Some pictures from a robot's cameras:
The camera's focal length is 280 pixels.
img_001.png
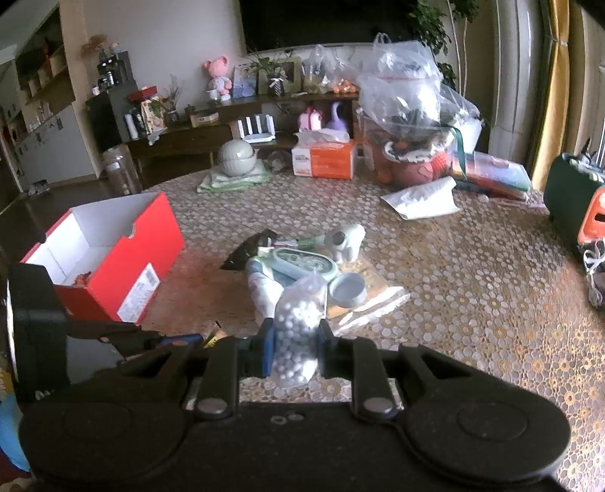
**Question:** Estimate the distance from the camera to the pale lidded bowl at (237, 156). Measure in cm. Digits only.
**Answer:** 60.0

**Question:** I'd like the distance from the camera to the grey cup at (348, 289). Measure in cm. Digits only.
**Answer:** 29.5

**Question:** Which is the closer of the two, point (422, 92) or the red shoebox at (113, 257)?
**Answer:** red shoebox at (113, 257)

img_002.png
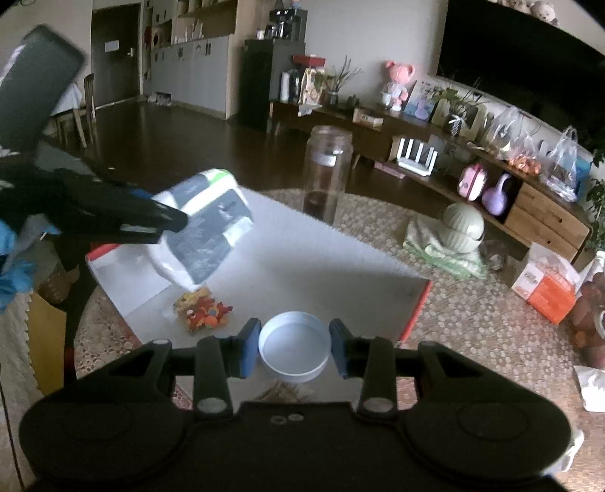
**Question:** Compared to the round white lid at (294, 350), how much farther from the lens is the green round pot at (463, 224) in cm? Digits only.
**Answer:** 28.6

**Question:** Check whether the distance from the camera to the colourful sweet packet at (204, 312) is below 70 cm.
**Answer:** yes

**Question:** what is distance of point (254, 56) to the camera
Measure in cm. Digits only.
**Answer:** 202.1

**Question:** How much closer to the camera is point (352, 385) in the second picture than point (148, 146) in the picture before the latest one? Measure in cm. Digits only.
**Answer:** 181.4

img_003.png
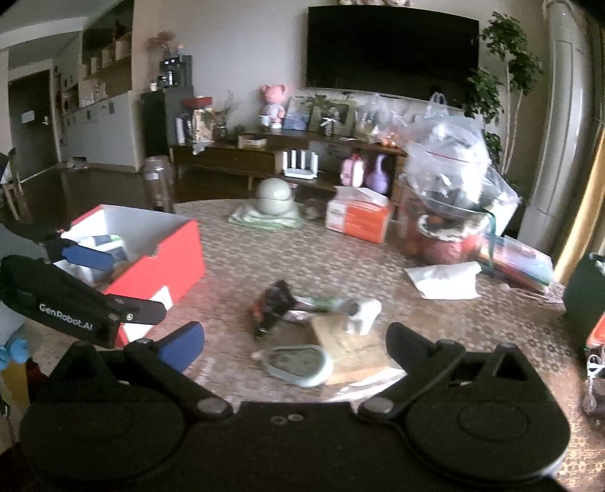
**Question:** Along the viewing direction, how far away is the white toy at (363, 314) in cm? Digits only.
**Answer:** 33.4

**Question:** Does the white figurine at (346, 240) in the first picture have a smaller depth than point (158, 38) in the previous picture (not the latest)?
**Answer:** yes

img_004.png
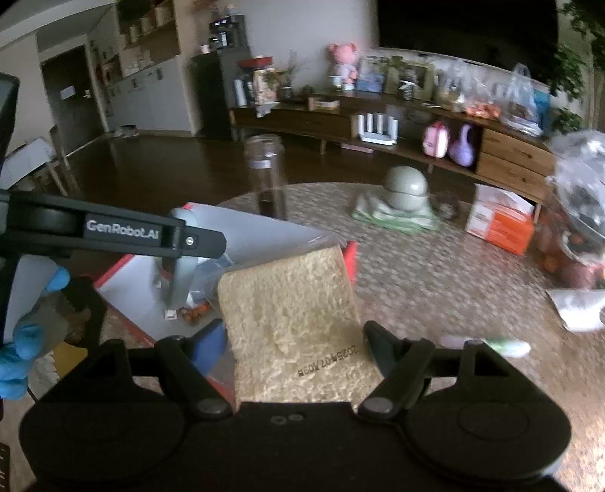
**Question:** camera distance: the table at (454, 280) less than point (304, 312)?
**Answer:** no

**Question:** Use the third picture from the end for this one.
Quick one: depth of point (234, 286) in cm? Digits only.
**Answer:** 36.1

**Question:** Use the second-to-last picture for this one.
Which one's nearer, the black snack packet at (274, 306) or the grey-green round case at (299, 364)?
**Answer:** grey-green round case

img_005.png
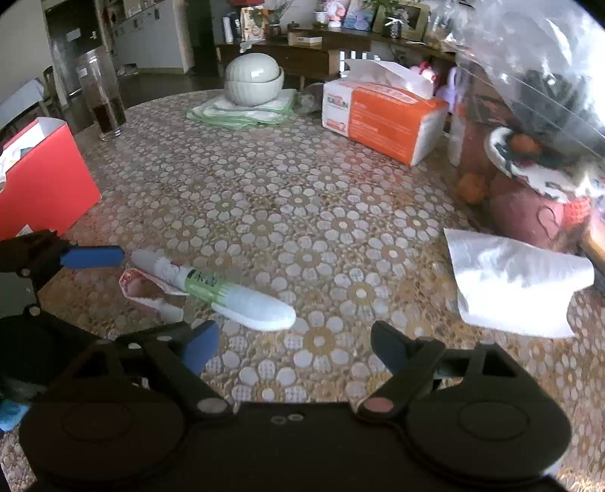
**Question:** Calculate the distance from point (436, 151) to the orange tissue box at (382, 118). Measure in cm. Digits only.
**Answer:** 9.4

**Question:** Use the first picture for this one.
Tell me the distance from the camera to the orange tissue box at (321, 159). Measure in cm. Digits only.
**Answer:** 56.6

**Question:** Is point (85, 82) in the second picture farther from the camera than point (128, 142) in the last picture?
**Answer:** yes

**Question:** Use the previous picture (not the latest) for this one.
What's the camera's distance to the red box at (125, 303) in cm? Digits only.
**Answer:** 35.3

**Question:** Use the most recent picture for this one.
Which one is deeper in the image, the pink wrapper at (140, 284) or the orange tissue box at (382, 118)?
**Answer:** orange tissue box

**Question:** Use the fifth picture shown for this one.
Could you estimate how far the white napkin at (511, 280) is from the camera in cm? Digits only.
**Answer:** 16.8

